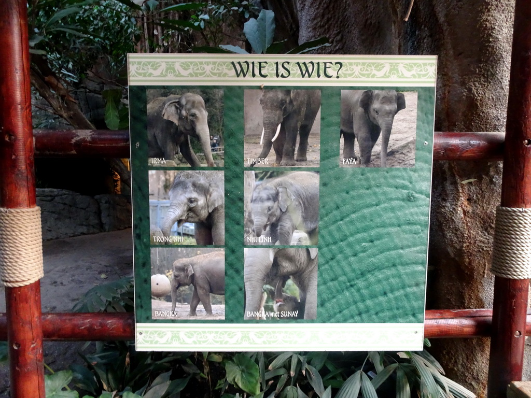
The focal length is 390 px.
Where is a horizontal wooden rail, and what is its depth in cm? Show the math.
Location: (119, 142)
Opposite edges: (37, 142), (502, 146)
Apparent size = sqrt((502 - 37)^2 + (146 - 142)^2) = 465 px
True size ≈ 108.0 cm
Distance = focal length * true size / apparent size = 390 * 108.0 / 465 = 90.6 cm
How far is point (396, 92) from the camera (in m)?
0.876
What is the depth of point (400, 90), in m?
0.877
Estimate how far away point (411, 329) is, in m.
0.932
